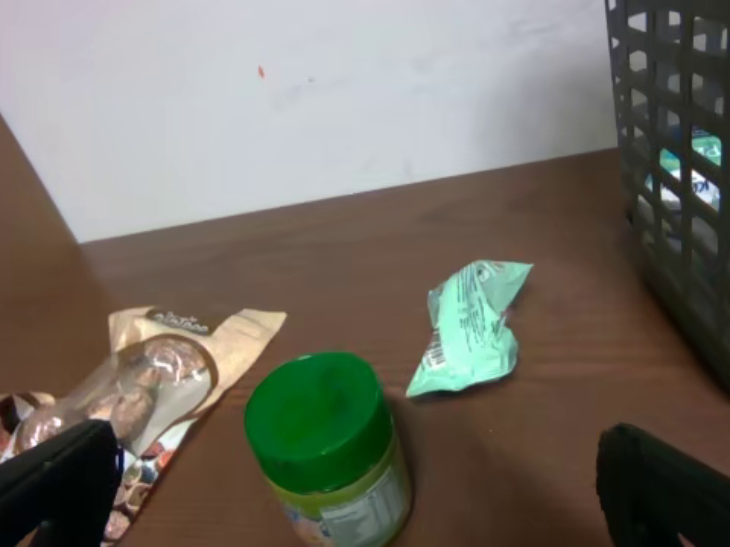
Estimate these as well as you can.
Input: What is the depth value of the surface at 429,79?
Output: Around 55.4 cm.
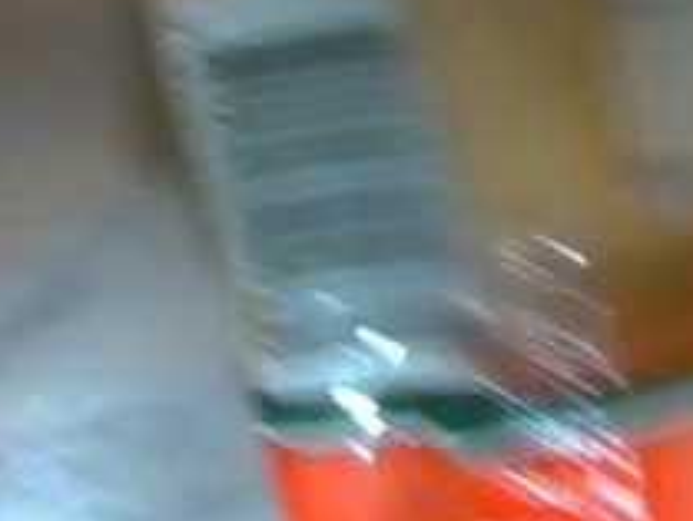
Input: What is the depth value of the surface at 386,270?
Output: Around 11.1 cm.
